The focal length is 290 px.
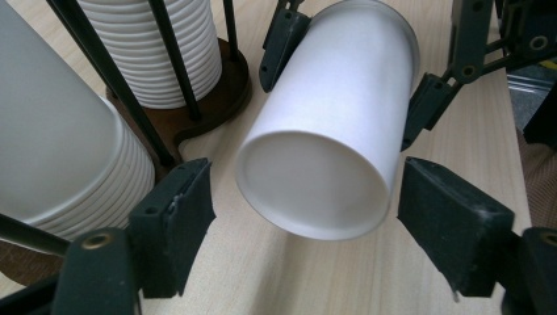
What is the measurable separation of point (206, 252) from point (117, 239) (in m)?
0.11

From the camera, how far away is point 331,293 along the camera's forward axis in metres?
0.15

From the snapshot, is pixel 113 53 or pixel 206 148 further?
pixel 206 148

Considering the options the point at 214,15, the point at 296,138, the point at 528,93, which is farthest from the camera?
the point at 528,93

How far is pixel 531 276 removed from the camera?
5.2cm

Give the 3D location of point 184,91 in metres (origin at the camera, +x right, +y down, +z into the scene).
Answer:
(-0.057, -0.040, 0.171)

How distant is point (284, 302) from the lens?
0.15 m

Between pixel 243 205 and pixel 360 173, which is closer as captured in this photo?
pixel 360 173

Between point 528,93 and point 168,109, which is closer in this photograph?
point 168,109

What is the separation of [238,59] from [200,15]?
63mm

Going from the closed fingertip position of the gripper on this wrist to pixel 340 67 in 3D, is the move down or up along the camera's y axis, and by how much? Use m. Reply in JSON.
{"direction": "up", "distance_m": 0.039}

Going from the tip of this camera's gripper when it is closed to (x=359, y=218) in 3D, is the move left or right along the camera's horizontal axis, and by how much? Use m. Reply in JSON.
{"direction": "right", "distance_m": 0.018}

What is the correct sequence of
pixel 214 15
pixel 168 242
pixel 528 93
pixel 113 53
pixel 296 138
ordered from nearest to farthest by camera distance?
1. pixel 168 242
2. pixel 296 138
3. pixel 113 53
4. pixel 214 15
5. pixel 528 93

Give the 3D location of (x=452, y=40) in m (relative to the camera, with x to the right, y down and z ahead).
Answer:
(0.071, -0.048, 0.116)

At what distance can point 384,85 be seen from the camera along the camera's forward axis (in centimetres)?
10.2

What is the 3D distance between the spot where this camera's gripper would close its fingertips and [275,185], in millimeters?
15

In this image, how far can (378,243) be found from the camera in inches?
6.46

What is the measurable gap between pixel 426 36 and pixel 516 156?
134mm

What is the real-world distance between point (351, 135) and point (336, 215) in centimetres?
3.5

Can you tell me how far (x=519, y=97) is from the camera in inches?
39.56

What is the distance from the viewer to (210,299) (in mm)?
146

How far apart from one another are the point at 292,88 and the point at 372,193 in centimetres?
4.4

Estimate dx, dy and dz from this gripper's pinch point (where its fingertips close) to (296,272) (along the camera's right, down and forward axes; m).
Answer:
(0.000, 0.055, 0.041)

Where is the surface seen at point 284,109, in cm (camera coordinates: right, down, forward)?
(0.2, -1.5, 9.1)

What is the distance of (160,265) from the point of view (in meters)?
0.07

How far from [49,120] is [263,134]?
0.08 meters

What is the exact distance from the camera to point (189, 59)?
6.95 inches
